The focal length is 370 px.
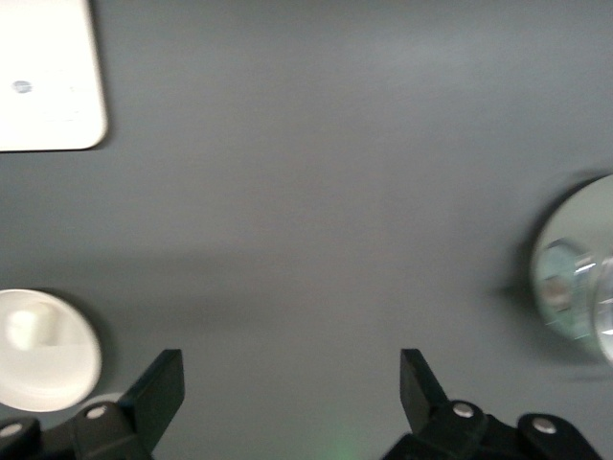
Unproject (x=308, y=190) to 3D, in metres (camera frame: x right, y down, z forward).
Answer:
(0.000, -0.056, 0.501)

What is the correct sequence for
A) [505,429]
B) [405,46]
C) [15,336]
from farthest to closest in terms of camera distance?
1. [15,336]
2. [405,46]
3. [505,429]

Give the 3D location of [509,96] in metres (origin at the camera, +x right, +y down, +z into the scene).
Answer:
(0.257, -0.173, 0.472)

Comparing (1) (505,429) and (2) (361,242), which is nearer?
(1) (505,429)

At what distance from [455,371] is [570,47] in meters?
0.468

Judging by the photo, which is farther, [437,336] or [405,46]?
[437,336]

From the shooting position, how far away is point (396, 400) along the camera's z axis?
1.895 feet

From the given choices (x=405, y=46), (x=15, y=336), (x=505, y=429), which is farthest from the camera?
(x=15, y=336)

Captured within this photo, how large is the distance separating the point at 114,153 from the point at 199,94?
141 millimetres

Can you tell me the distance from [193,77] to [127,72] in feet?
0.277

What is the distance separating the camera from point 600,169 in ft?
1.616

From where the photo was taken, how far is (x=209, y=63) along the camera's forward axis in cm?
46.4

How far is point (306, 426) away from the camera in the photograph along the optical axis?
0.590 metres

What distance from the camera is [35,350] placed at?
0.557m

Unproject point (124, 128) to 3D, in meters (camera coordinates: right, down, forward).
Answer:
(-0.242, -0.135, 0.483)

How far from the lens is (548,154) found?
1.603ft

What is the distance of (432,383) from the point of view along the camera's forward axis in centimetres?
12.1

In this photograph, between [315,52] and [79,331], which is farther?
[79,331]

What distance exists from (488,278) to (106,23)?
607 millimetres

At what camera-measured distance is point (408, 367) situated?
0.135 meters

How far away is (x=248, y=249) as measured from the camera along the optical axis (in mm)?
521

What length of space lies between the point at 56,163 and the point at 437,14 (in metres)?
0.529

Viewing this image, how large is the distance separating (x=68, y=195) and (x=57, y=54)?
18.0 cm
